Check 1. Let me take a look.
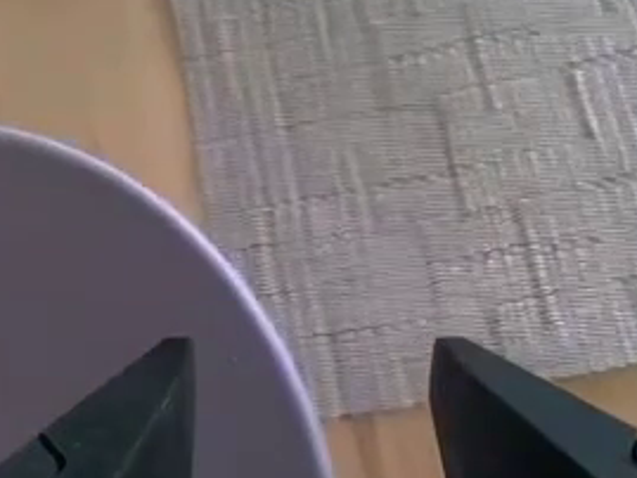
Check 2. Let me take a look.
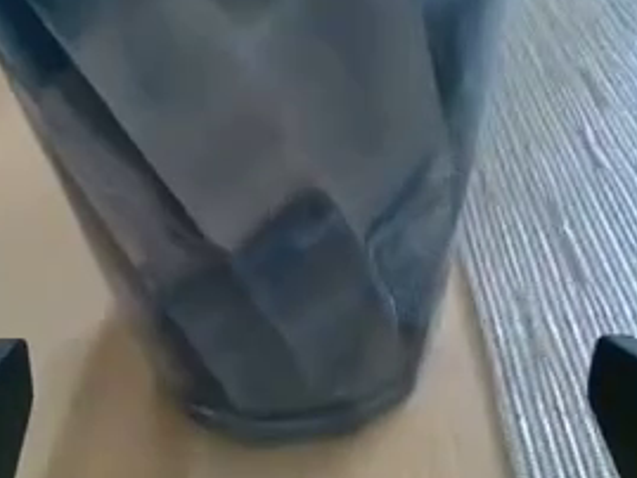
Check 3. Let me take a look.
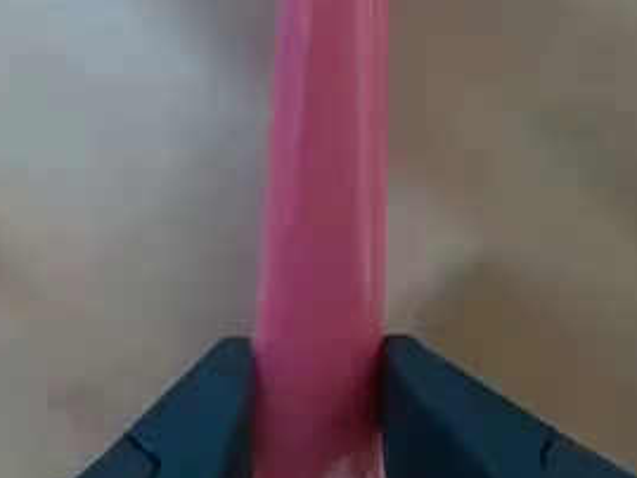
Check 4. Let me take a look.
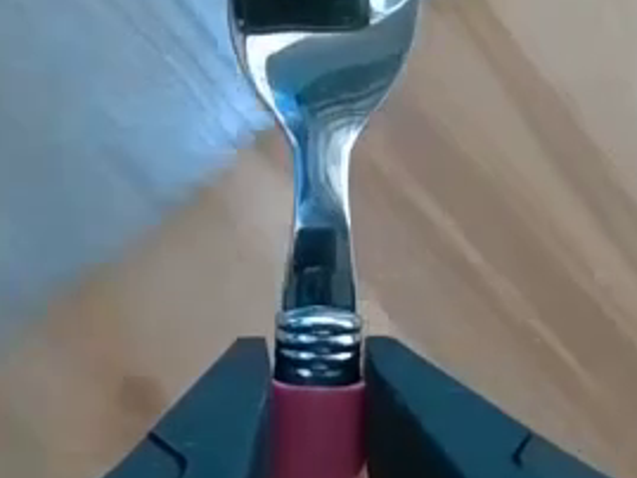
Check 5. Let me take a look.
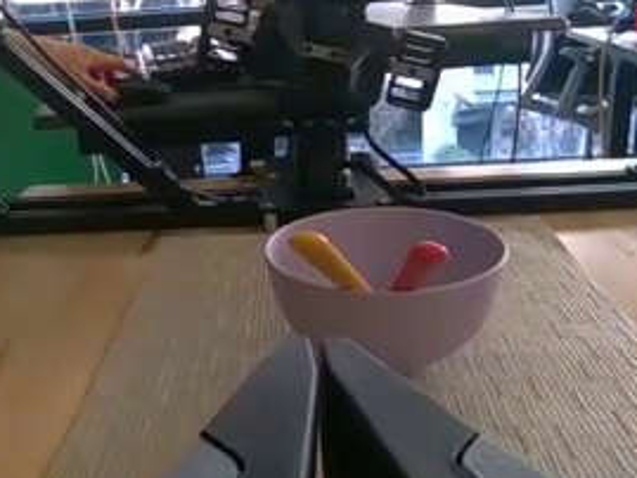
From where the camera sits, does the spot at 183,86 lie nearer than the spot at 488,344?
No.
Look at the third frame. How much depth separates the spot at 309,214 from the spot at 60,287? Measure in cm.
Approx. 2.4cm.
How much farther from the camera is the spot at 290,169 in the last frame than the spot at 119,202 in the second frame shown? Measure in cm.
68.1cm.
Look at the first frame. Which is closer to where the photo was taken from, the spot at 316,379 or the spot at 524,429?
The spot at 524,429.
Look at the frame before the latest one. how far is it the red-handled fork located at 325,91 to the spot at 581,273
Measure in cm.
Approx. 7.0cm.
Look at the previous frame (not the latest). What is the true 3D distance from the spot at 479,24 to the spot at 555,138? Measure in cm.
Approx. 2.5cm.
